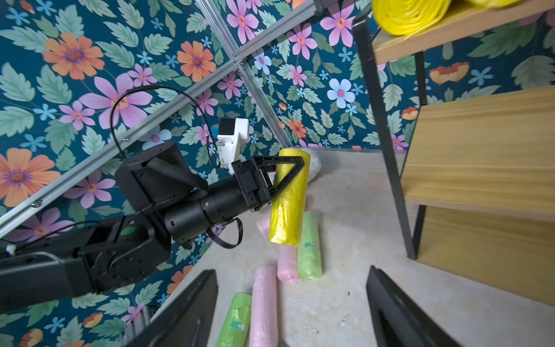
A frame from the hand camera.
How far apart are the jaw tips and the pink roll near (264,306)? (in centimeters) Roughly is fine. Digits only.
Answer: 34
